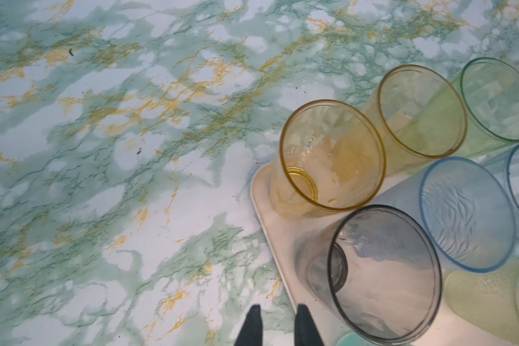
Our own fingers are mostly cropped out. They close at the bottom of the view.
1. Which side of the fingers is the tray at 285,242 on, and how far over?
Right: 16 mm
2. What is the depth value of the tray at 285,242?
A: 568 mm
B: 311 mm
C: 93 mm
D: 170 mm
B
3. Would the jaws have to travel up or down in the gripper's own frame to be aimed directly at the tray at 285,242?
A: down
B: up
A
